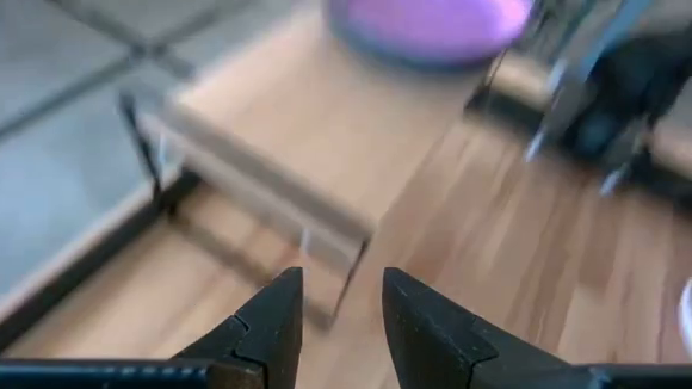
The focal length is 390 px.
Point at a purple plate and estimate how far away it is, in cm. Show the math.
Pixel: (449, 31)
Opposite edges: (346, 31), (521, 31)
Span in pixels = 521 − 346 = 175 px
Physical span ≈ 15.3 cm
Distance from the camera = focal length × physical span / span in pixels = 390 × 15.3 / 175 = 34.1 cm
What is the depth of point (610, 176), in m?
0.527
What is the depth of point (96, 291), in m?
0.361
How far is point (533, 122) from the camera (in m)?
0.557
